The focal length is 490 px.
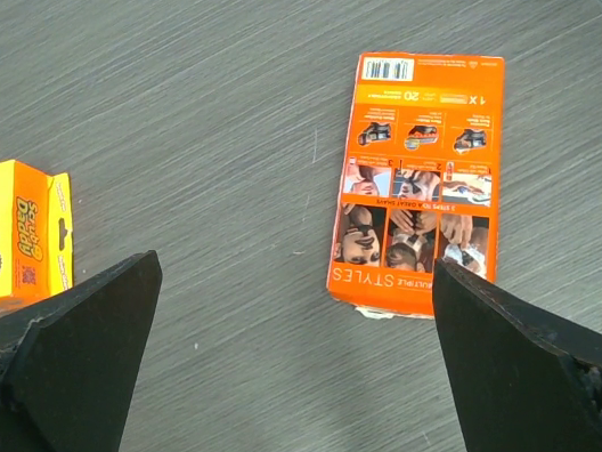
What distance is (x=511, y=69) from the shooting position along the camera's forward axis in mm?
358

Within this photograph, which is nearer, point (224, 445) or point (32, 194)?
point (224, 445)

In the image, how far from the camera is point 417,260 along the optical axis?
1.012ft

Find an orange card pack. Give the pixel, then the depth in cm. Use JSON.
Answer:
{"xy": [419, 184], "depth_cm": 32.2}

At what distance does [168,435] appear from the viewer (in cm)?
33.1

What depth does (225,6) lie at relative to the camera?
16.47 inches

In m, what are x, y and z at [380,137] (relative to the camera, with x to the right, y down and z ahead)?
(0.054, -0.060, 0.335)

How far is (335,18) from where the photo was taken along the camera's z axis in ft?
1.299

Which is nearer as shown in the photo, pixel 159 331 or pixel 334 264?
pixel 334 264

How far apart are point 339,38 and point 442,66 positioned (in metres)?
0.094

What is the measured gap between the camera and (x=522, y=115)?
13.66 inches

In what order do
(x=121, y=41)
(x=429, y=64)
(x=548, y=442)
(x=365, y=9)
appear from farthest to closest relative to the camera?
1. (x=121, y=41)
2. (x=365, y=9)
3. (x=429, y=64)
4. (x=548, y=442)

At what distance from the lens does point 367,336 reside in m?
0.326

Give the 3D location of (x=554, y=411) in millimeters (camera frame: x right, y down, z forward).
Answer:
(41, 30, 79)

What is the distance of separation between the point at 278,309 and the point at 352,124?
13.7 cm

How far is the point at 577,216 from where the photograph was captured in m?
0.323

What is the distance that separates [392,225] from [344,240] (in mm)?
32

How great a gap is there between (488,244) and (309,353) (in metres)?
0.135
